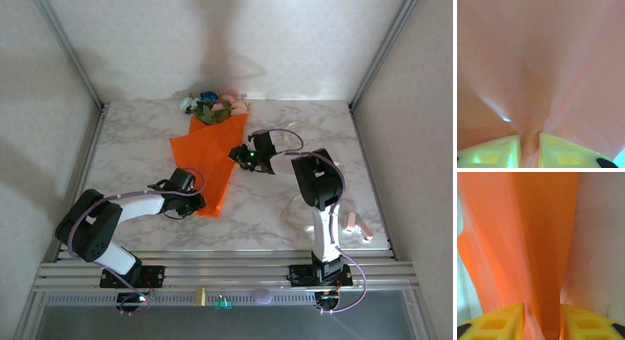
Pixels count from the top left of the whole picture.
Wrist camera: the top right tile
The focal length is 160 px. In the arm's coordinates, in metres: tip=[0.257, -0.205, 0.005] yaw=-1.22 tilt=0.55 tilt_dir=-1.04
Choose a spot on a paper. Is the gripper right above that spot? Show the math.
Paper: pixel (526, 56)
Where the gripper would land: (527, 141)
Gap right in the picture ≈ -0.003 m
Gap up in the picture ≈ 0.051 m
Picture right, in the arm's axes = (cos(yaw), sin(yaw)) = (cos(-1.22), sin(-1.22)) = (0.344, -0.939)
Picture up, in the arm's axes = (-sin(yaw), cos(yaw)) = (0.939, 0.344)
Move = gap right * picture right + gap up * picture up = -0.003 * (0.344, -0.939) + 0.051 * (0.939, 0.344) = (0.047, 0.020) m
Target = tip + move = (0.257, -0.205) + (0.047, 0.020) = (0.304, -0.185) m
Distance to move = sqrt(0.047^2 + 0.020^2) = 0.051 m
Lined up (within 0.02 m)? 0.051 >= 0.02, so no
